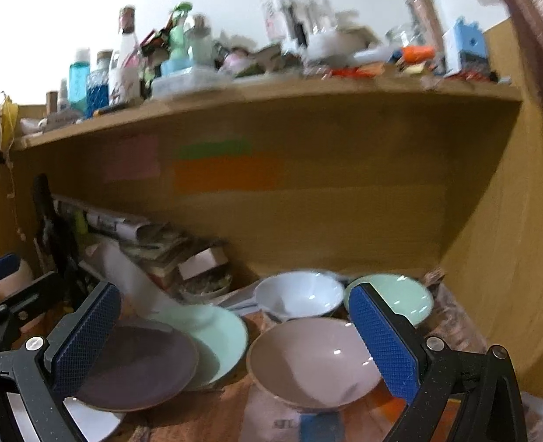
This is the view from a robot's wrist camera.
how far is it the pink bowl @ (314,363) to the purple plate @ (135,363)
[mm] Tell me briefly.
That's roughly 244 mm.
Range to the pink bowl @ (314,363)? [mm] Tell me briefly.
Approximately 328 mm.
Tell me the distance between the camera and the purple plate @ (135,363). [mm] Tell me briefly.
It's roughly 299 mm from the lens.
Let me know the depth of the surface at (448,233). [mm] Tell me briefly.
That's 423 mm.
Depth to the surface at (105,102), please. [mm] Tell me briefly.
Somewhere near 294 mm.
